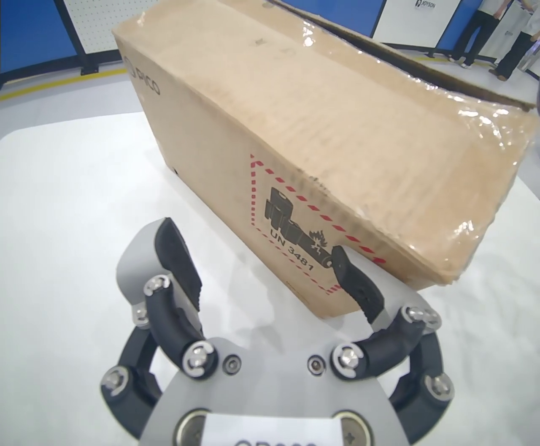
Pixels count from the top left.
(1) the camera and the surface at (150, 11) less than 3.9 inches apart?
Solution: No.
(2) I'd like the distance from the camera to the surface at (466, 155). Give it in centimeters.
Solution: 10.2
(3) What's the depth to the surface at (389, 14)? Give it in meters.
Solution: 2.104
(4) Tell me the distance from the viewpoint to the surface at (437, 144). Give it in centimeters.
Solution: 10.4
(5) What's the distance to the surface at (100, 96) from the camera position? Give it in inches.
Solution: 54.0
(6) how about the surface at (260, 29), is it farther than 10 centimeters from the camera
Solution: Yes.
